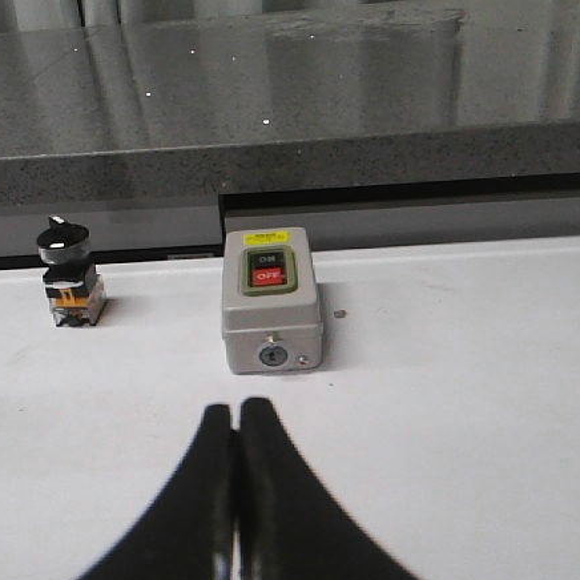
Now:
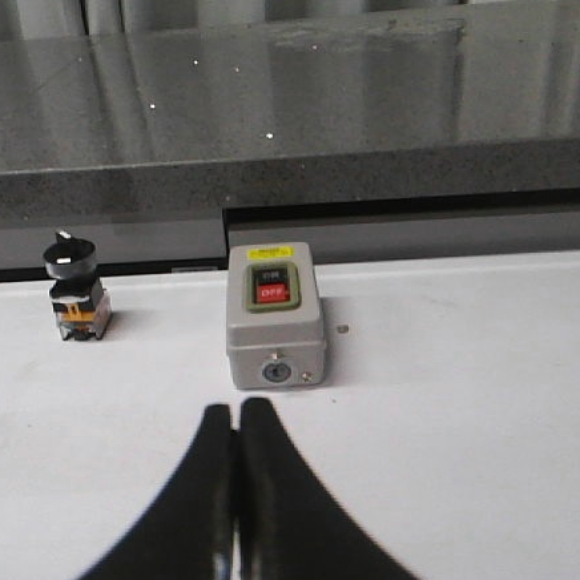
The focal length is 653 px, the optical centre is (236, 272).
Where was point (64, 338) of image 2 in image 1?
[58, 324]
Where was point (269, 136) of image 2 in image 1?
[265, 122]
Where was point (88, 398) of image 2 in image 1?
[82, 383]
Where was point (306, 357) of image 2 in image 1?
[303, 340]
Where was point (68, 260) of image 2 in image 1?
[61, 244]
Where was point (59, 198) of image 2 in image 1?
[53, 184]
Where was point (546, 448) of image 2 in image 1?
[546, 431]
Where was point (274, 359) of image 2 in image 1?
[270, 343]
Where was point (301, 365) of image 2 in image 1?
[297, 348]
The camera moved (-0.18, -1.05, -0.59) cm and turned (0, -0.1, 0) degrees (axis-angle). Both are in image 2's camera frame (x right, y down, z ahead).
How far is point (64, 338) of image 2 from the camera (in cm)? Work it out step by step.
In image 1: (58, 324)
Lens distortion: small
With the camera's turn undone = (58, 324) rotated by (0, 0.1, 0) degrees = (59, 324)
Disparity in y = 324 - 338 = -14 px
Pixels from centre = 324 - 272 = 52 px
Depth = (focal length * move down - pixels from centre * move ahead) / disparity = (653 * (-1.05) - 52 * (-0.59)) / (-14) = (-685.65 - (-30.68)) / (-14) = -654.97 / (-14) = 46.8 cm
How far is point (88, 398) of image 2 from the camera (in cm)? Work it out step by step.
In image 1: (82, 383)
Lens distortion: small
With the camera's turn undone = (82, 383) rotated by (0, 0.1, 0) degrees = (83, 383)
Disparity in y = 383 - 398 = -15 px
Pixels from centre = 383 - 272 = 111 px
Depth = (focal length * move down - pixels from centre * move ahead) / disparity = (653 * (-1.05) - 111 * (-0.59)) / (-15) = (-685.65 - (-65.49)) / (-15) = -620.16 / (-15) = 41.3 cm
